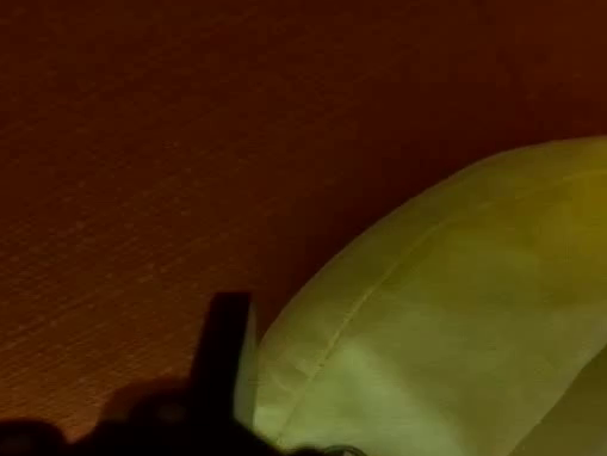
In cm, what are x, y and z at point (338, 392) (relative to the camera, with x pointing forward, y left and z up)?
(22.8, -0.9, -4.3)

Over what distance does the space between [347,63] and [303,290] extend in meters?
0.064

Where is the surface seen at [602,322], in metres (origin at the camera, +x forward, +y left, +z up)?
(0.227, -0.078, -0.025)

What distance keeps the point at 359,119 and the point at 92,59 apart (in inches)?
3.01

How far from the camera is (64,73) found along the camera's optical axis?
0.245 meters

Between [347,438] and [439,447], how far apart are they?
0.079 feet

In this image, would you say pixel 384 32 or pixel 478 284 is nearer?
pixel 478 284

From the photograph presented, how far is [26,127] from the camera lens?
245mm

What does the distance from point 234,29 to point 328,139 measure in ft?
0.131

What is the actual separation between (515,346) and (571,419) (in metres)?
0.072

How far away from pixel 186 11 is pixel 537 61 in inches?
3.92

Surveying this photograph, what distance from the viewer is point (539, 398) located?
0.748 feet

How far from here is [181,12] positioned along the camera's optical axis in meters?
0.244

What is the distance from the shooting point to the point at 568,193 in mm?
224

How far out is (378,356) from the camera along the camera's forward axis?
0.223m

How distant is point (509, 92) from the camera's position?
246 mm

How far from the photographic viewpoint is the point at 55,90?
245mm

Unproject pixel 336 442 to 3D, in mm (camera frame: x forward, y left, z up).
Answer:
(233, -9, -57)

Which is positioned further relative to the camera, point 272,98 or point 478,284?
point 272,98

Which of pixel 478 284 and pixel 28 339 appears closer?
pixel 478 284

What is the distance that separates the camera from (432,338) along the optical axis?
0.725ft
